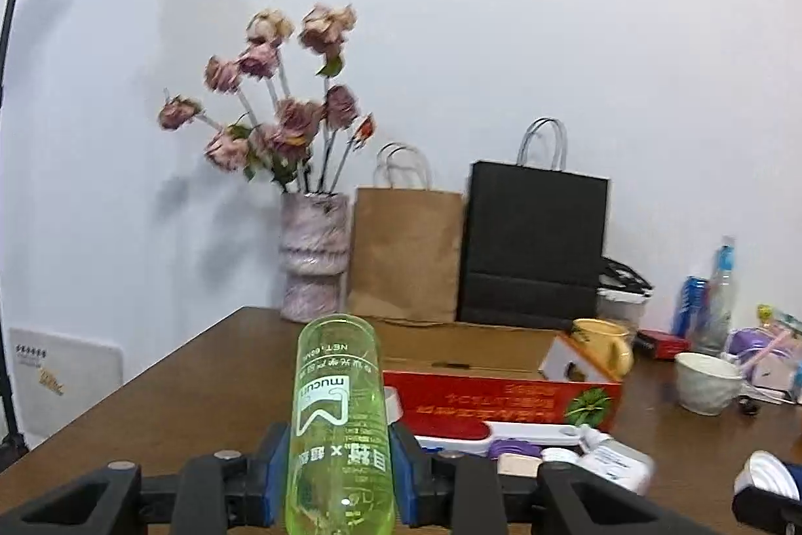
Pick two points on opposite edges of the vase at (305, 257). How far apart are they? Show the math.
Real size: about 12.4 cm
Endpoints: (281, 257), (348, 257)
Apparent size = 348 - 281 = 67 px
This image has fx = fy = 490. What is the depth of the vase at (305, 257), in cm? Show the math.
Distance from the camera = focal length * real size / apparent size = 490 * 12.4 / 67 = 90.7 cm
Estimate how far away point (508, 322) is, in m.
0.849
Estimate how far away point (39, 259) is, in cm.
113.3
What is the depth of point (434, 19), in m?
0.844
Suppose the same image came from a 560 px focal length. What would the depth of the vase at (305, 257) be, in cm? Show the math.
Distance from the camera = focal length * real size / apparent size = 560 * 12.4 / 67 = 103.6 cm
